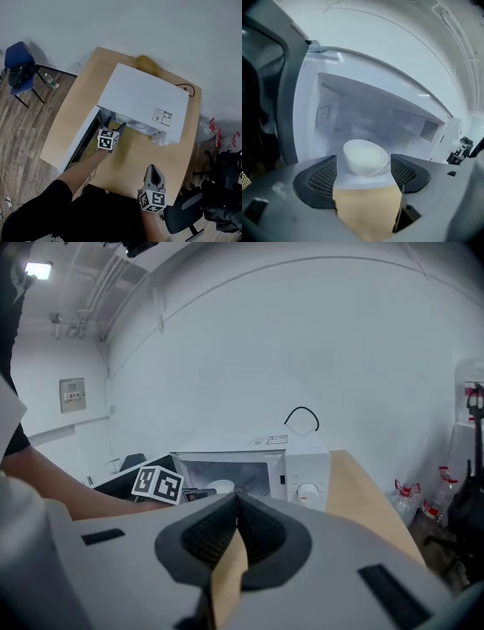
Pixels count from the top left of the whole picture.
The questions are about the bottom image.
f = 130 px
Q1. Report the depth value at the microwave at x=307, y=474. A rough figure will do. Answer in a sentence.
A1. By my estimate, the microwave at x=307, y=474 is 0.21 m from the camera.

Q2. How much farther than pixel x=272, y=458 is pixel x=249, y=361 from the camera? A rough figure will do. Answer in a sentence.
A2. From the viewpoint, pixel x=249, y=361 is farther than pixel x=272, y=458 by approximately 0.46 m.

Q3. Compute the depth of pixel x=338, y=328 in camera coordinates. A rough figure will do. Answer in a sentence.
A3. The distance between the lens and pixel x=338, y=328 is 0.49 m.

Q4. I'm trying to tell which is farther from the camera, pixel x=187, y=484 or pixel x=219, y=430. Answer in a sentence.
A4. Of pixel x=187, y=484 and pixel x=219, y=430, the one with the larger depth is pixel x=219, y=430.

